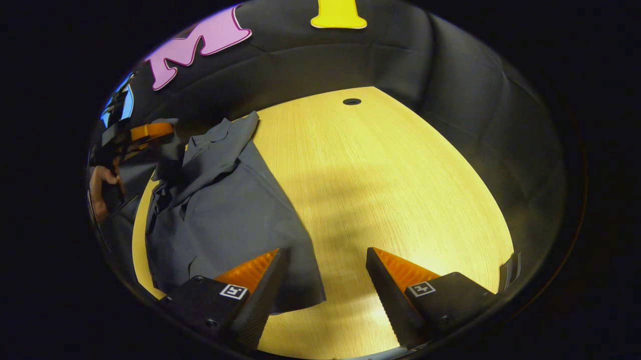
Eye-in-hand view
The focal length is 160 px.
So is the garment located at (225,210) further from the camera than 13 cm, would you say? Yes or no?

Yes.

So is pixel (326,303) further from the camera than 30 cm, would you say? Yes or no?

No.

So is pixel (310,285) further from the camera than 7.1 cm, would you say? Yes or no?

Yes.

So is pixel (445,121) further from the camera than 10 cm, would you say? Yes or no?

Yes.

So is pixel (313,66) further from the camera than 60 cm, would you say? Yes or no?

No.

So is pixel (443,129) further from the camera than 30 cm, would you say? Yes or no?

Yes.

